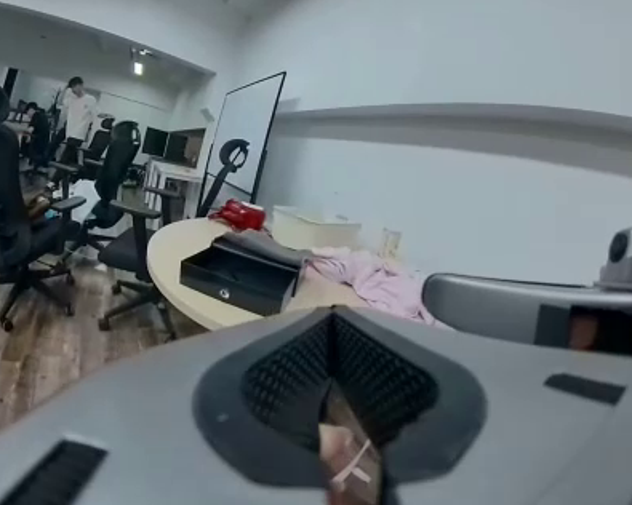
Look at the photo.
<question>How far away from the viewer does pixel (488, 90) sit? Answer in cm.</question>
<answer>64.4 cm</answer>
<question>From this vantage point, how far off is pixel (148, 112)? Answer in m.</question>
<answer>3.668 m</answer>
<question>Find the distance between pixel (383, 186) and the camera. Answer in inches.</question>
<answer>47.1 in</answer>
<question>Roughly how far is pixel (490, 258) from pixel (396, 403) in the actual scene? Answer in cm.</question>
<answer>101.5 cm</answer>
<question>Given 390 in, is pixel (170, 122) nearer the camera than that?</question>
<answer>Yep</answer>
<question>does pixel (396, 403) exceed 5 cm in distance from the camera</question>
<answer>Yep</answer>
